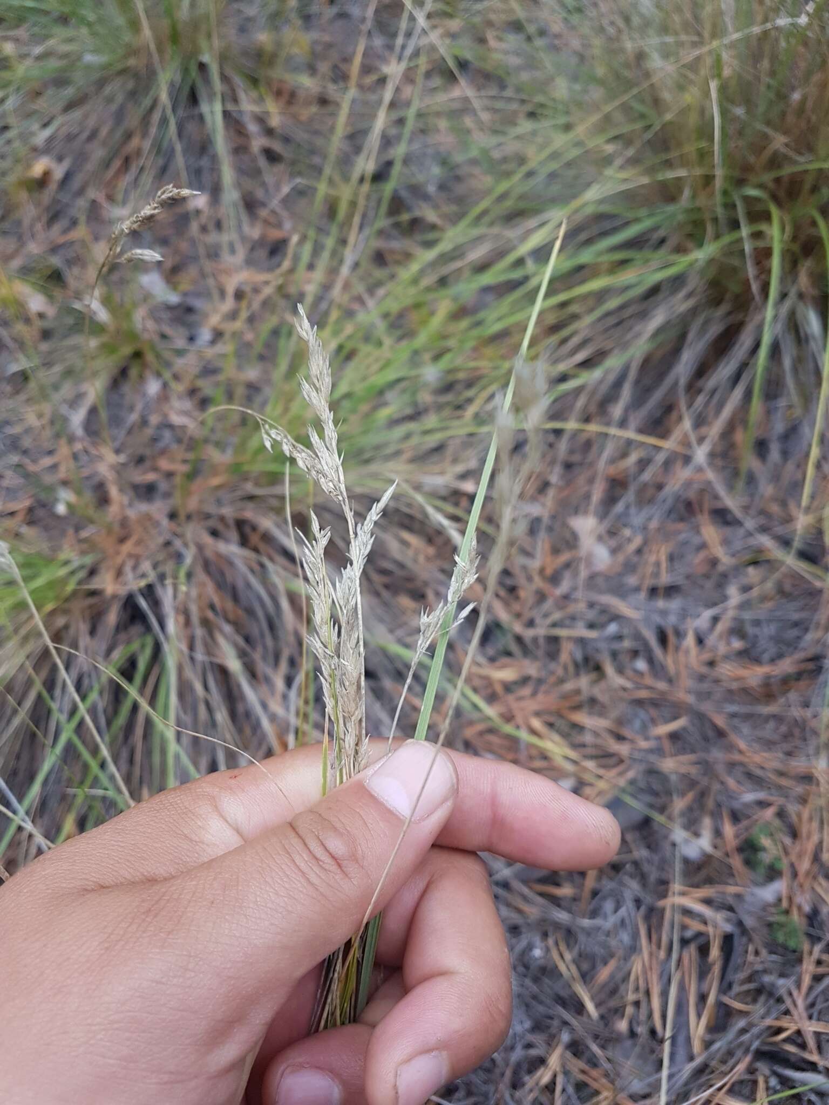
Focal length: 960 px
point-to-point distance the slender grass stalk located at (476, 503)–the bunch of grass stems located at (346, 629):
4.0cm
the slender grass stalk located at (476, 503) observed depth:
20.3cm
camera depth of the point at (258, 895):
19.0cm
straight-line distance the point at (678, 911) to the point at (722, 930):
1.4cm
